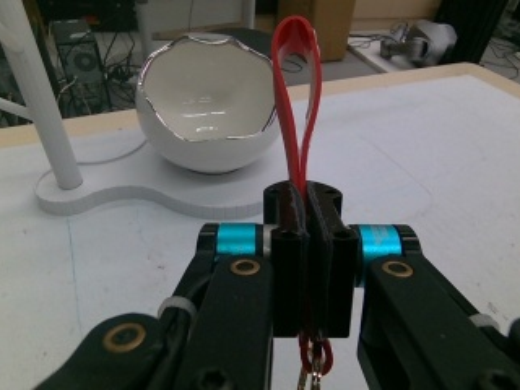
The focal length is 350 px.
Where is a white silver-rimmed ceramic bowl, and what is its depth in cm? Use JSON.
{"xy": [203, 88], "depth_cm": 36.1}
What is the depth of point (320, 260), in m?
0.081
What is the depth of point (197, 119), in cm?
35.9
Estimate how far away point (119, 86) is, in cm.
178.2
